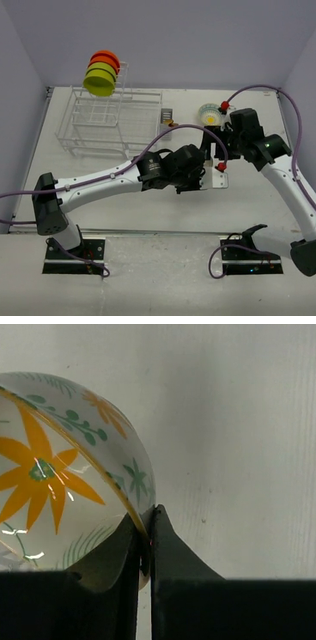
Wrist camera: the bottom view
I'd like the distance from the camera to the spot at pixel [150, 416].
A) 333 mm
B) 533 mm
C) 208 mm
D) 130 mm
A)
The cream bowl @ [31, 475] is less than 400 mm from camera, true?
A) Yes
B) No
A)
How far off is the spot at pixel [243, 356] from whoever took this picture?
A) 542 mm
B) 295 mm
B)
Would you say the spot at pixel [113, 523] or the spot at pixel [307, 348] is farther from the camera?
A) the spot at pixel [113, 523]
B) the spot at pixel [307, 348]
B)
